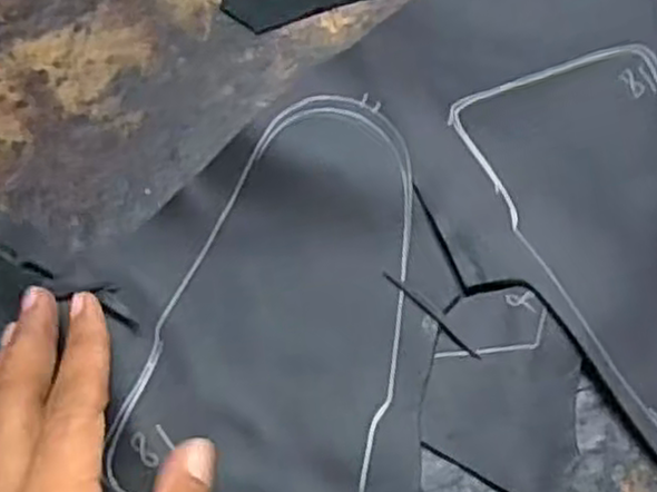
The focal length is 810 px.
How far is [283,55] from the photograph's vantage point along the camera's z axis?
35.7cm

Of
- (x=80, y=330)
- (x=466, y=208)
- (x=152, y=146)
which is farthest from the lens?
(x=152, y=146)

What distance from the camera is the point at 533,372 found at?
29.8cm

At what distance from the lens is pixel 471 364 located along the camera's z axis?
0.300m

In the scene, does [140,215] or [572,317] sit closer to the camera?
[572,317]

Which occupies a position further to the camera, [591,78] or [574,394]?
[591,78]

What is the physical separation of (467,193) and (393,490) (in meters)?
0.114

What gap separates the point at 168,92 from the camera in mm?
352

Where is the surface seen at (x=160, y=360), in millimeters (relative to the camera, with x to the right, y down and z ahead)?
(-63, 43, 309)

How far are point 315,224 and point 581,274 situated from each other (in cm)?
10.3

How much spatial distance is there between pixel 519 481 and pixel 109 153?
20.9 centimetres

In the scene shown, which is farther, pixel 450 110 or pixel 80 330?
pixel 450 110

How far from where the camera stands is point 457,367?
30.0 centimetres

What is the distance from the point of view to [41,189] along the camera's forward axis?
338 millimetres

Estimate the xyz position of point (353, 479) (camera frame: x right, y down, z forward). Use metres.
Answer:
(0.009, 0.083, 0.290)

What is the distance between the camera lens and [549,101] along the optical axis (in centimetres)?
33.4

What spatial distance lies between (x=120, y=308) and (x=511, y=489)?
15.9cm

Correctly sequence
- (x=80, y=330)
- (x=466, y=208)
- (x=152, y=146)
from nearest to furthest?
(x=80, y=330), (x=466, y=208), (x=152, y=146)

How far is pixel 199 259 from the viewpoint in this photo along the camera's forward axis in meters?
0.320

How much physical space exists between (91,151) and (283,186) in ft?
0.283

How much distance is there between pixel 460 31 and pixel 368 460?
7.23 inches

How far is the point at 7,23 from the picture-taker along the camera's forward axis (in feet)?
1.203

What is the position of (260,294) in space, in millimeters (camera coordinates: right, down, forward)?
(-26, 19, 315)
